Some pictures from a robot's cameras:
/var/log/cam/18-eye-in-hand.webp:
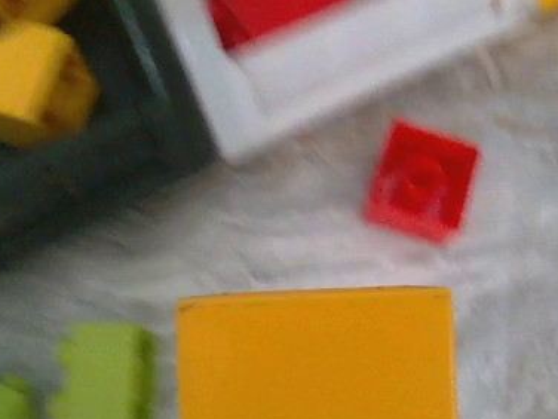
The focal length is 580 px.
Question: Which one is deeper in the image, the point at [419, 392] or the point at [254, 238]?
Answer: point at [254, 238]

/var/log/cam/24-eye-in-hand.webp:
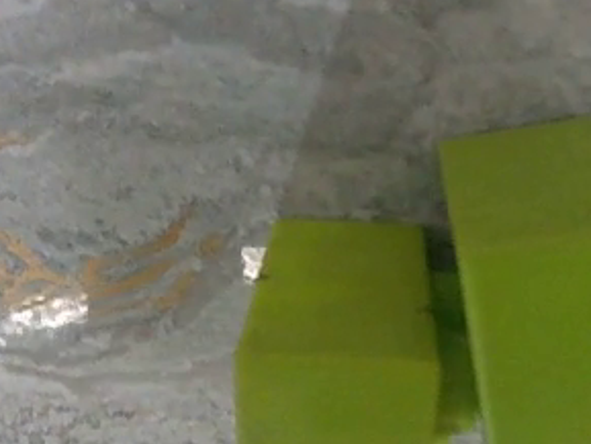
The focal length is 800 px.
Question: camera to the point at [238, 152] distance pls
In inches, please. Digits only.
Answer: 3.9

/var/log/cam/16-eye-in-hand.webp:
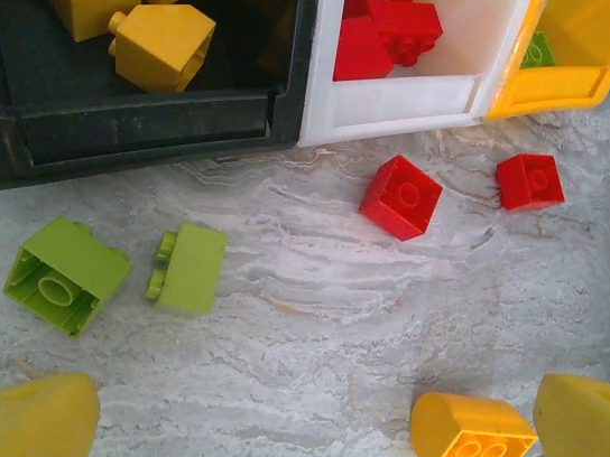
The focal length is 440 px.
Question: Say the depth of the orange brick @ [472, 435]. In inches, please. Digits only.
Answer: 7.8

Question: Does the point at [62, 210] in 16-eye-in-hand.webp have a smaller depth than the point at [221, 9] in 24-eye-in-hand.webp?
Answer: No

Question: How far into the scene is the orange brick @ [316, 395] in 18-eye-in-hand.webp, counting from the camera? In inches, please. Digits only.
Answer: 2.3

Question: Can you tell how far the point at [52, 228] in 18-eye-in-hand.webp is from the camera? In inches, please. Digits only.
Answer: 6.9

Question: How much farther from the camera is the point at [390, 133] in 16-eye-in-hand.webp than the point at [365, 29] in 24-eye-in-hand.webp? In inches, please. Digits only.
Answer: 5.3

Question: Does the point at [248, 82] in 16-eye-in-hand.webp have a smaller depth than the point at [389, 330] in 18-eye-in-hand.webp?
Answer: No

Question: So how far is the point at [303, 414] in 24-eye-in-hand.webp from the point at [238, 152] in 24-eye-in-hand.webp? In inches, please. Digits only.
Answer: 1.4

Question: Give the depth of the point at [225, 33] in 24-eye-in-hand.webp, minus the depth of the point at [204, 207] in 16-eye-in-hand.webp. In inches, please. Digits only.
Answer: -4.4

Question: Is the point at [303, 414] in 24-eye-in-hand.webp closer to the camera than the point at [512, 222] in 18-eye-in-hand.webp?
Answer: Yes

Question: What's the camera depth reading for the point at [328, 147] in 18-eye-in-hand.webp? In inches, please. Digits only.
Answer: 8.6

